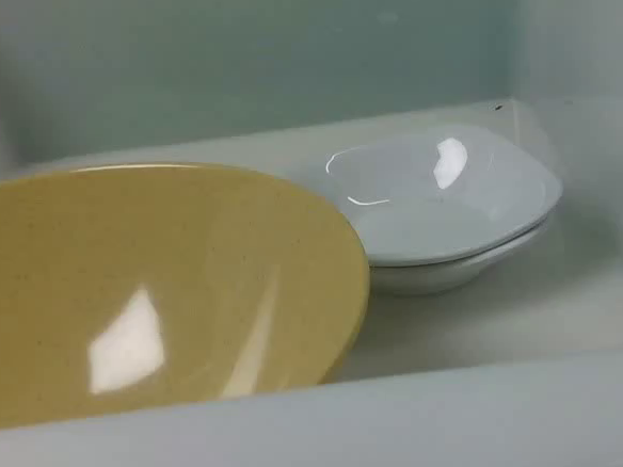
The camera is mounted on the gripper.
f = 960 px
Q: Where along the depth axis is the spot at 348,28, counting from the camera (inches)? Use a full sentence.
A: The spot at 348,28 appears at a camera distance of 23 inches.
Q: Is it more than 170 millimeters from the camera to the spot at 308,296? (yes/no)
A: yes
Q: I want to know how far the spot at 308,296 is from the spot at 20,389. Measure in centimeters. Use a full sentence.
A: The direct distance between the spot at 308,296 and the spot at 20,389 works out to 12 centimeters.
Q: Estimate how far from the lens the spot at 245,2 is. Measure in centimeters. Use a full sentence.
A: The spot at 245,2 is at a depth of 58 centimeters.
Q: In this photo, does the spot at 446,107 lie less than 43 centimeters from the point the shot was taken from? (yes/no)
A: no
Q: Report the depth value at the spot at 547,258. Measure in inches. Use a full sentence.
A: The spot at 547,258 lies at roughly 17 inches from the camera.
